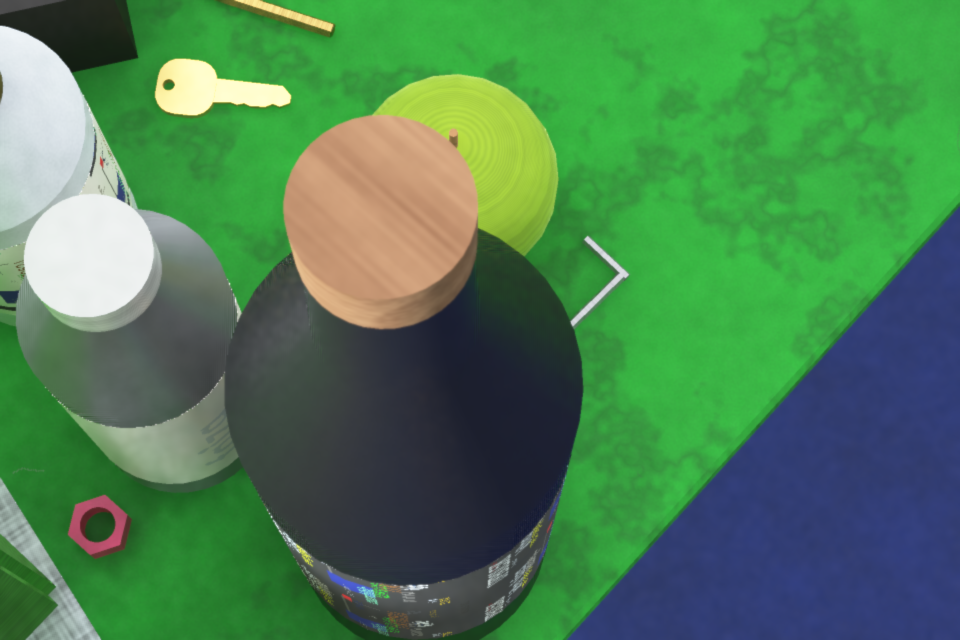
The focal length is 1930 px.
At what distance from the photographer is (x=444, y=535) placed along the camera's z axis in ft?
1.287

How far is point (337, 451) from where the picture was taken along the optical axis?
372mm

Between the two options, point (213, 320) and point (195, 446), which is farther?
point (195, 446)

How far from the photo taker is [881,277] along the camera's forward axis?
610 millimetres

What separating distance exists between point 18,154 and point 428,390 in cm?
19.8

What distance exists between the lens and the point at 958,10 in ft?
2.082

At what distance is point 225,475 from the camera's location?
586 mm

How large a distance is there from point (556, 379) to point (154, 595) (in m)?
0.230

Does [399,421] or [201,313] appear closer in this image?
[399,421]

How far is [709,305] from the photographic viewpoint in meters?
0.607

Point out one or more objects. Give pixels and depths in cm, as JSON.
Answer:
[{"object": "nut", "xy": [82, 519], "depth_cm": 58.1}, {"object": "bottle", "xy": [132, 337], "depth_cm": 46.6}]

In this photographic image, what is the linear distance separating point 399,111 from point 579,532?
0.138m

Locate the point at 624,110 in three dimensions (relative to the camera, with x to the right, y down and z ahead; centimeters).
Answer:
(4.7, -6.8, 62.4)

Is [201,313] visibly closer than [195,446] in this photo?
Yes

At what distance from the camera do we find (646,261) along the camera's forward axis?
0.611 metres

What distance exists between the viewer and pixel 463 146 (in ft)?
1.833

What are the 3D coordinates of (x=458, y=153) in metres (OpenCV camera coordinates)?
(-0.003, -0.026, 0.300)

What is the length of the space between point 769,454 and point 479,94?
3.117 feet
